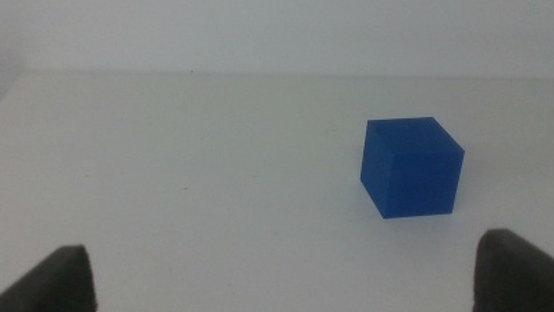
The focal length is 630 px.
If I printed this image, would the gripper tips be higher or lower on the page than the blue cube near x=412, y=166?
lower
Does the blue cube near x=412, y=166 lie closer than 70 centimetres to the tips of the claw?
yes
